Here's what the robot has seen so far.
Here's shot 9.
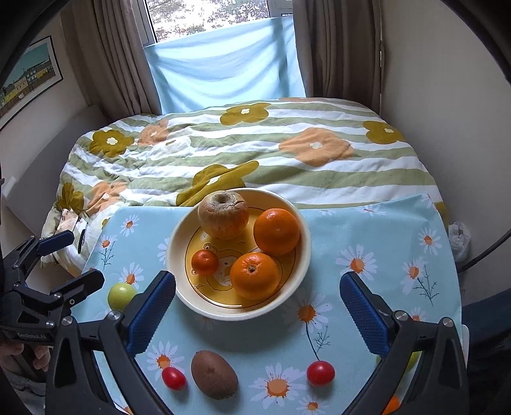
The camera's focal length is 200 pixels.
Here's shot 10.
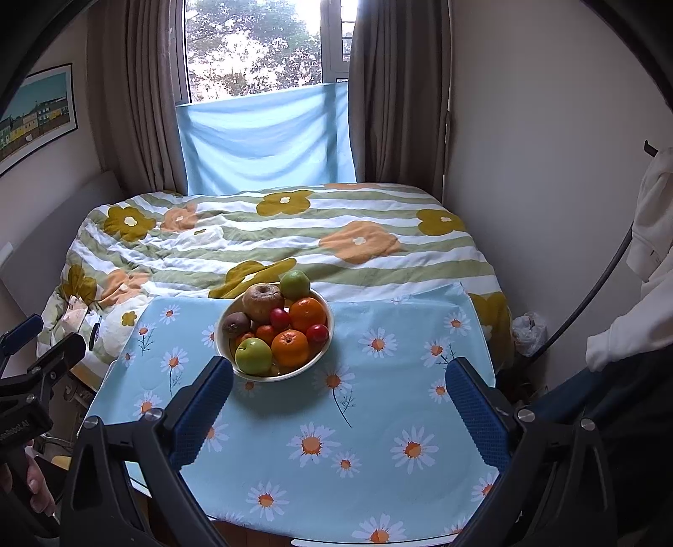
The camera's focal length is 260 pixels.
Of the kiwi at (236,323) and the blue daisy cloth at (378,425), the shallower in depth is the blue daisy cloth.
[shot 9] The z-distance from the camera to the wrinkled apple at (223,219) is 0.246m.
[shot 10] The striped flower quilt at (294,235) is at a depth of 0.991m.
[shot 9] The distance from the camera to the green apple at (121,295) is 0.215m.
